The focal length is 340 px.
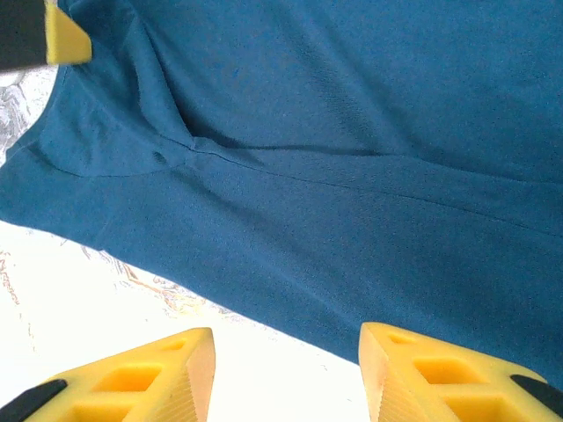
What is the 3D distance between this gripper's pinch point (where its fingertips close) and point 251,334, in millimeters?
114

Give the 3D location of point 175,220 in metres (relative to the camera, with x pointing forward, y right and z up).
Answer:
(0.230, -0.072, -0.006)

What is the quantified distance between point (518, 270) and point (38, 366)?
13.14 inches

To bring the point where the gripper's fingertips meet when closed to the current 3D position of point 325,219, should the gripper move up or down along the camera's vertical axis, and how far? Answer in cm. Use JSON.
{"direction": "up", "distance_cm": 3.1}

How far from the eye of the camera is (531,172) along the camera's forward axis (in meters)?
0.16

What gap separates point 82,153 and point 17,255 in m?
0.12

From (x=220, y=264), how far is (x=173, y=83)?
0.14 m

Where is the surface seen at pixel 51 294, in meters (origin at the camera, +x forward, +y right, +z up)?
(0.279, -0.189, -0.069)

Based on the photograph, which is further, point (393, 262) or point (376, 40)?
point (376, 40)

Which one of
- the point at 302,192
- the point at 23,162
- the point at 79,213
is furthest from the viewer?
the point at 23,162

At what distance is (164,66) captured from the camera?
0.27m

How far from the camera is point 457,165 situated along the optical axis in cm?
17.1

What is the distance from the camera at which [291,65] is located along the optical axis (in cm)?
22.5

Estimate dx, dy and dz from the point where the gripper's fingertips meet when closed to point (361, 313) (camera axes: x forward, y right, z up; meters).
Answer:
(0.081, 0.039, -0.017)

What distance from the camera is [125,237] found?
0.24m

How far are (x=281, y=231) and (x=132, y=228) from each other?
11.3 centimetres

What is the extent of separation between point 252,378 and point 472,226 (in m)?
0.14

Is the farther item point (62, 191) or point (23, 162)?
point (23, 162)

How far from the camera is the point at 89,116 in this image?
28.6 cm

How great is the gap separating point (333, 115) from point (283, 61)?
0.188 ft

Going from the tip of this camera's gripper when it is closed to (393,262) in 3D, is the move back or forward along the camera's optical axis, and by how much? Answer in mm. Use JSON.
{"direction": "forward", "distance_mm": 78}

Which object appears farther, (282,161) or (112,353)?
(112,353)

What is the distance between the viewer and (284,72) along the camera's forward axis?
22.6 cm

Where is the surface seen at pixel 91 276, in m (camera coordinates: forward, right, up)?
(0.263, -0.148, -0.050)

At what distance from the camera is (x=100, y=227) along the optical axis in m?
0.26

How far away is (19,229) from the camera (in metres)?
0.31

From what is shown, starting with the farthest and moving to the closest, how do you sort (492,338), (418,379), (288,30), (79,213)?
(79,213) > (288,30) > (492,338) > (418,379)
